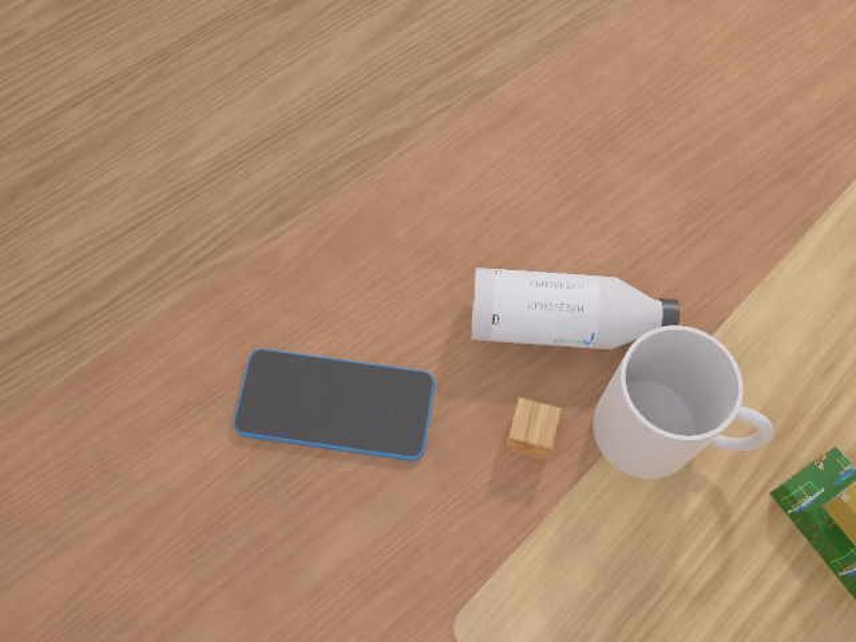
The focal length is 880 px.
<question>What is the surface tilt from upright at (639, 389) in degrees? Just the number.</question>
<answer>90</answer>
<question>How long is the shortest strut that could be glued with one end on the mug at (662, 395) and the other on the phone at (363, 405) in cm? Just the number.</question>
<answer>13.0</answer>
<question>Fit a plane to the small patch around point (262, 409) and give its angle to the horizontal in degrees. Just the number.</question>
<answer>0</answer>
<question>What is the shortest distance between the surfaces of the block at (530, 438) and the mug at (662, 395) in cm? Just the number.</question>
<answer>3.0</answer>
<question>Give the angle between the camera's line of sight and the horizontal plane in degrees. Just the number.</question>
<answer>67</answer>
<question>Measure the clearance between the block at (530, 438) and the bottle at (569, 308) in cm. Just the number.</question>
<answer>4.9</answer>
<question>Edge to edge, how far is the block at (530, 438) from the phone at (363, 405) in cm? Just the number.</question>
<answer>6.2</answer>
